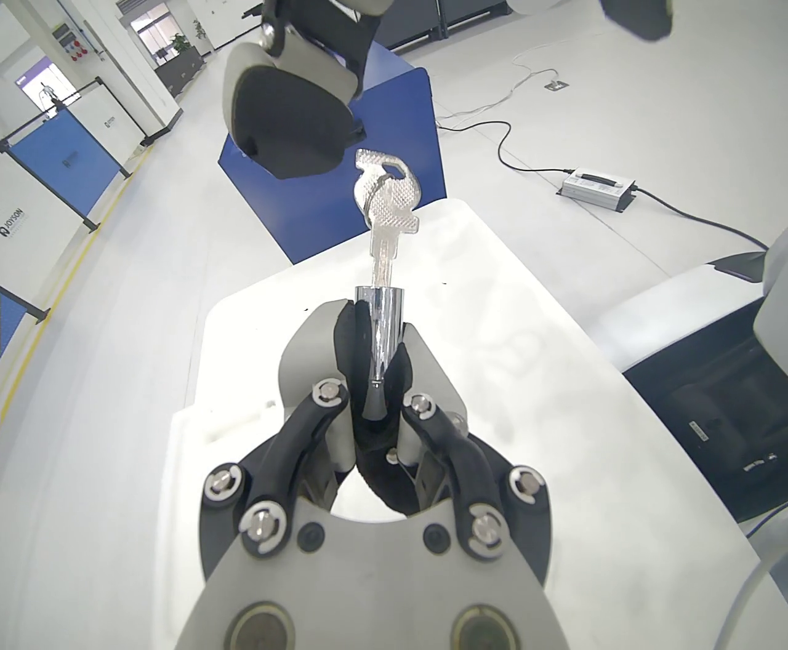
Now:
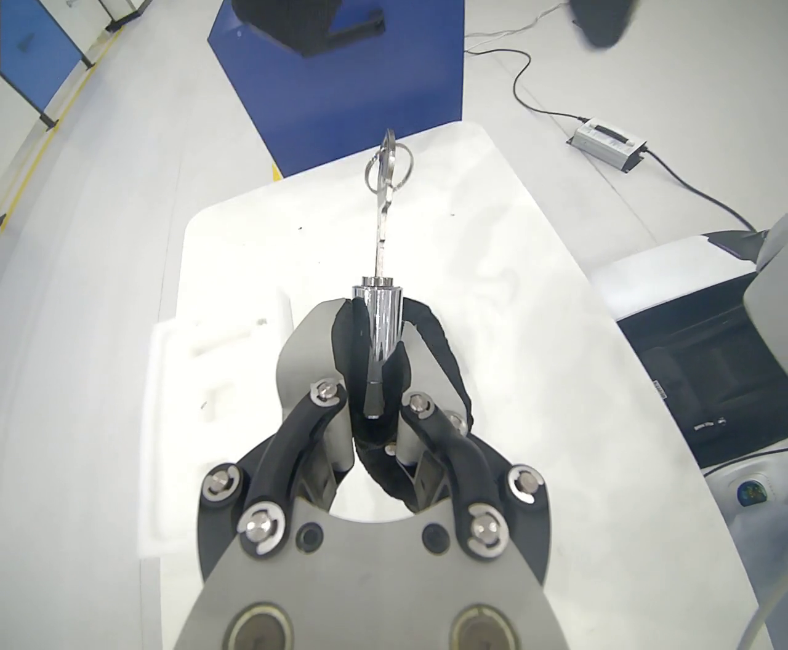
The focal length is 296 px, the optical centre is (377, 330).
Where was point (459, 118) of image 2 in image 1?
[444, 195]
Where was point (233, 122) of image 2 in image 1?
[253, 215]
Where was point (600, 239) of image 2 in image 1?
[608, 279]
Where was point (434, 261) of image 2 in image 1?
[431, 330]
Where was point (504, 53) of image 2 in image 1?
[485, 125]
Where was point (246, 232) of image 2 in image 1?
[259, 317]
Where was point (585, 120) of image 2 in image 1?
[570, 172]
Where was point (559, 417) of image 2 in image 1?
[577, 483]
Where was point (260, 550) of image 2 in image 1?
on the gripper
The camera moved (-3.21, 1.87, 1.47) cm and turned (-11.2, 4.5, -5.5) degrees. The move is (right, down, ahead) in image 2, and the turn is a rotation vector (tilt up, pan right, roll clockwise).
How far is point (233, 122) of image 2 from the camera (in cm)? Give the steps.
Same point in image 1: (253, 215)
Lens distortion: too large to triangulate
Depth by eye ≈ 184.8 cm
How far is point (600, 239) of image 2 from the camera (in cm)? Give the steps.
Same point in image 1: (608, 279)
Lens distortion: too large to triangulate
Depth by eye ≈ 104.3 cm
